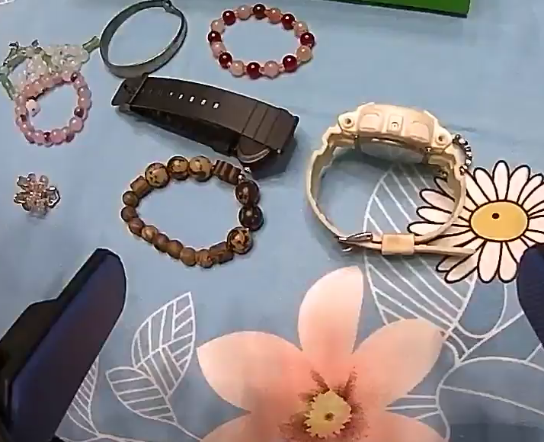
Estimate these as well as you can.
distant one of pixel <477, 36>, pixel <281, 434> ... pixel <477, 36>
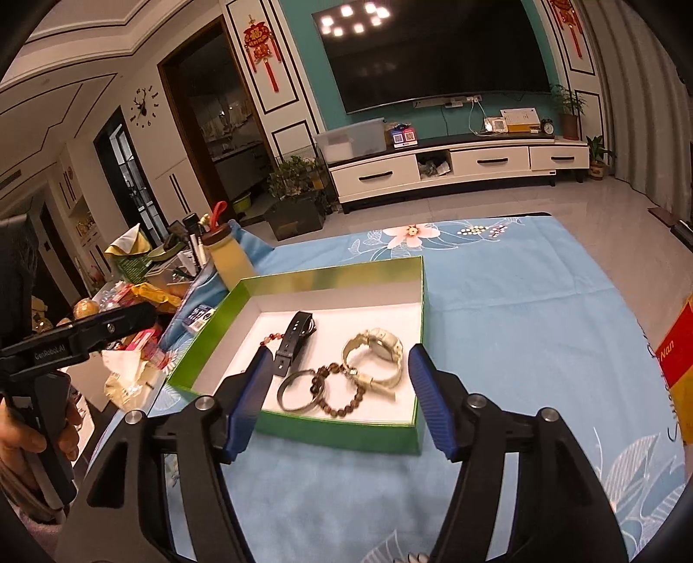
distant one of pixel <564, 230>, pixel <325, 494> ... pixel <564, 230>
